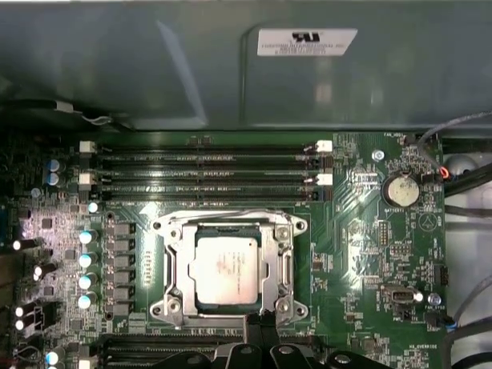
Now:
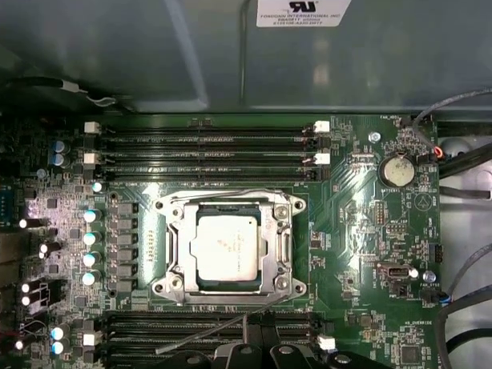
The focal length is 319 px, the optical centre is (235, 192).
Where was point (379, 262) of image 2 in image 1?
[382, 284]
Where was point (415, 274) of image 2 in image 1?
[420, 298]
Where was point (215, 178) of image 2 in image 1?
[215, 198]
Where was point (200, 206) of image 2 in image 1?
[199, 227]
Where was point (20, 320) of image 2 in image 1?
[14, 344]
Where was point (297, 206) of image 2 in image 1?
[299, 227]
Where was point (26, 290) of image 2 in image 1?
[19, 314]
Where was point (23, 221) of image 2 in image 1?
[17, 242]
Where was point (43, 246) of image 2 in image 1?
[38, 268]
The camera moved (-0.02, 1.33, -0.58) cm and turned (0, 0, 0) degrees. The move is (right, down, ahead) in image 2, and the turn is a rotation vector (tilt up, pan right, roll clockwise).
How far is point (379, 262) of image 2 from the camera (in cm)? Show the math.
Same point in image 1: (382, 284)
Lens distortion: small
With the camera's turn undone = (382, 284) rotated by (0, 0, 0) degrees = (382, 284)
Disparity in y = 284 - 262 = 22 px
Pixels from centre = 284 - 192 = 92 px
Depth = (focal length * move down - pixels from centre * move ahead) / disparity = (319 * 1.33 - 92 * (-0.58)) / 22 = (424.27 - (-53.36)) / 22 = 477.63 / 22 = 21.7 cm
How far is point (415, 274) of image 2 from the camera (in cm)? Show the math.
Same point in image 1: (420, 298)
Lens distortion: small
With the camera's turn undone = (420, 298) rotated by (0, 0, 0) degrees = (420, 298)
Disparity in y = 298 - 274 = 24 px
Pixels from centre = 298 - 192 = 106 px
Depth = (focal length * move down - pixels from centre * move ahead) / disparity = (319 * 1.33 - 106 * (-0.58)) / 24 = (424.27 - (-61.48)) / 24 = 485.75 / 24 = 20.2 cm
